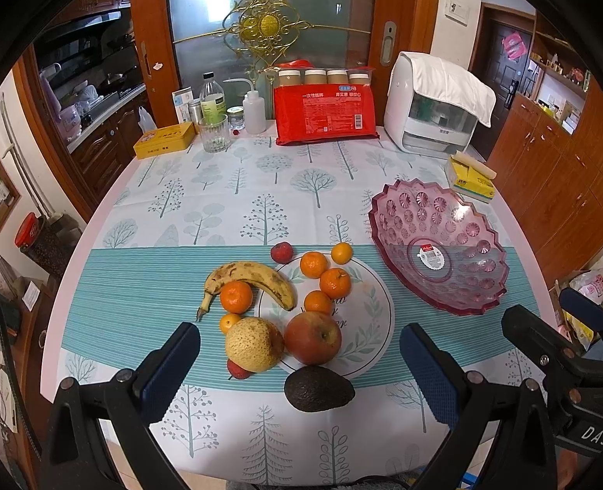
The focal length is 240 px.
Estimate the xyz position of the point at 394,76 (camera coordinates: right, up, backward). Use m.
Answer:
(0.262, 0.478, -0.512)

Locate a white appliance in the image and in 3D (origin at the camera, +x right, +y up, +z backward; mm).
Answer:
(435, 106), at (345, 362, -472)

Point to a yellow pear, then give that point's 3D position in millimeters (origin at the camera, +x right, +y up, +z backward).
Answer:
[254,344], at (-49, -104, -230)

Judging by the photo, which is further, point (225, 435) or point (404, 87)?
point (404, 87)

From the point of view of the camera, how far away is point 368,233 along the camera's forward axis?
418mm

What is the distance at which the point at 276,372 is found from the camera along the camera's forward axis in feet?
0.90

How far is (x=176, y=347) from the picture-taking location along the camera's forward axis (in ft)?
0.27

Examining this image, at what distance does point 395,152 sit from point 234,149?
44.2 centimetres

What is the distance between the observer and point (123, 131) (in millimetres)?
1222

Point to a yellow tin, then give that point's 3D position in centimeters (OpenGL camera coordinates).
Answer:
(165,139), at (-38.7, 30.7, -55.6)

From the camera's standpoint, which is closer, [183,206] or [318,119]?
[183,206]

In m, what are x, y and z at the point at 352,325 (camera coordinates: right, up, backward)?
(0.072, -0.112, -0.317)

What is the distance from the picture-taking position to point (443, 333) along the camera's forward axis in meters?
0.30

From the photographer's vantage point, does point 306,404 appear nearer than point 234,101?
Yes

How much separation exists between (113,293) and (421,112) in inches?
31.20

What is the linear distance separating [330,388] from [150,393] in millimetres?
209

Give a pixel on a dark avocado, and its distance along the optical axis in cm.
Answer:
[318,389], 21.7 cm

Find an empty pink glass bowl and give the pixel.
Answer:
(466,281)

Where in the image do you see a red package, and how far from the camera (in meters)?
(325, 110), 0.537 meters

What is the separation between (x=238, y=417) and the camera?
233 mm

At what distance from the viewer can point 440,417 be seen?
0.06m

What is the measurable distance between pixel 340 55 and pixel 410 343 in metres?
0.80

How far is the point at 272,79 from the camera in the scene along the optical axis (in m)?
0.61
